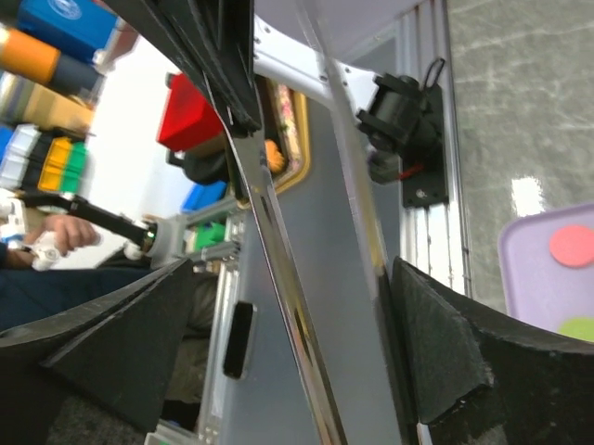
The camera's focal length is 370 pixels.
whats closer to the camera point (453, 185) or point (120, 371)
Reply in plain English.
Pretty sure it's point (120, 371).
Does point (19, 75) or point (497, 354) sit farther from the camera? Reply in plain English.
I'd go with point (19, 75).
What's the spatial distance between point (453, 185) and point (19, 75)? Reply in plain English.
That's roughly 2.251 m.
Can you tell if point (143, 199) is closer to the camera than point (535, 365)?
No.
